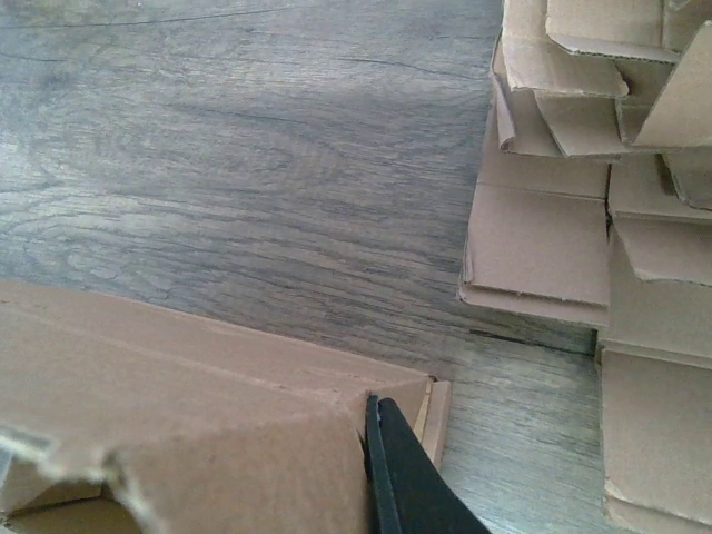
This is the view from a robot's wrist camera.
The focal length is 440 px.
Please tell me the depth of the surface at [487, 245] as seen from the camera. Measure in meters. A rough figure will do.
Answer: Around 0.18m
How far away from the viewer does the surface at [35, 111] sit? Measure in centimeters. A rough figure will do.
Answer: Around 34cm
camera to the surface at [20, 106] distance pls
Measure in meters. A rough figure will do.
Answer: Around 0.35m
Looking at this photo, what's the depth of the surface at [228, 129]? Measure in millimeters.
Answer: Around 276mm
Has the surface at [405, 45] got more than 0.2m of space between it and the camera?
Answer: Yep
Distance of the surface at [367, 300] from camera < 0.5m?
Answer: Yep
